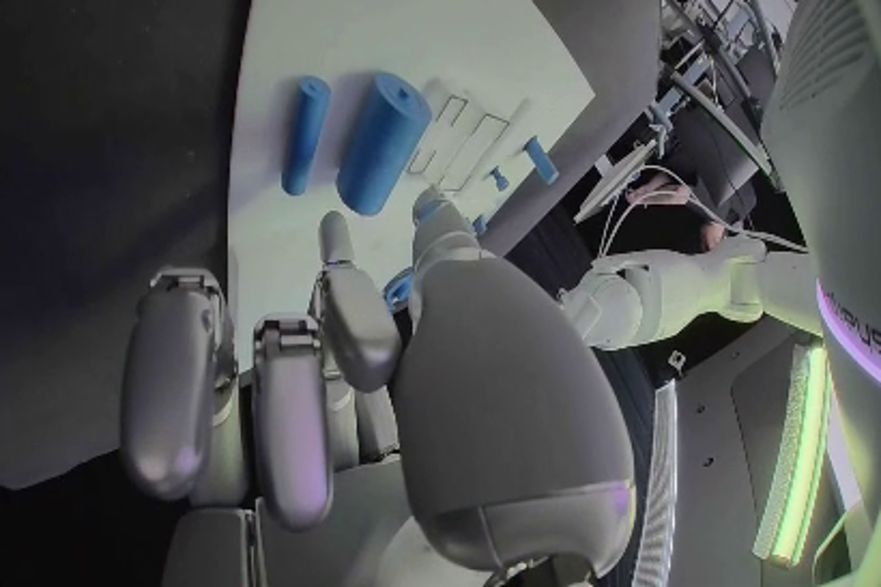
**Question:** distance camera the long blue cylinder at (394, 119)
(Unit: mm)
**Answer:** 123

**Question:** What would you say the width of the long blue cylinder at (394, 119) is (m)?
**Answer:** 0.030

